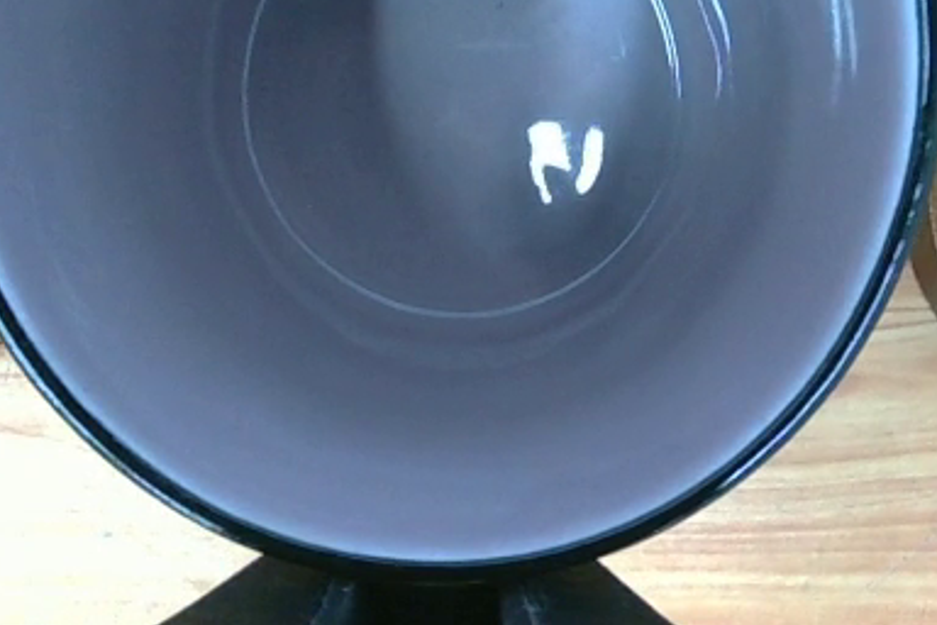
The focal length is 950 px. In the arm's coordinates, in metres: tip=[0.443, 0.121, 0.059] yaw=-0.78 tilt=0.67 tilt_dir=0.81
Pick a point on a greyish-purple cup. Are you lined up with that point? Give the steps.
Greyish-purple cup: at (430, 155)
Spot straight below the gripper: (444, 479)
Offset right in the image ~ -0.001 m
Offset up in the image ~ 0.050 m
Image right, in the arm's axes = (cos(yaw), sin(yaw)) = (cos(-0.78), sin(-0.78)) = (0.711, -0.703)
Image up, in the arm's axes = (-sin(yaw), cos(yaw)) = (0.703, 0.711)
Move = offset right * image right + offset up * image up = -0.001 * (0.711, -0.703) + 0.050 * (0.703, 0.711) = (0.034, 0.036) m
Target = tip + move = (0.443, 0.121) + (0.034, 0.036) = (0.477, 0.157) m
Distance to move = sqrt(0.034**2 + 0.036**2) = 0.050 m
Lined up (within 0.02 m)? 0.050 >= 0.02, so no
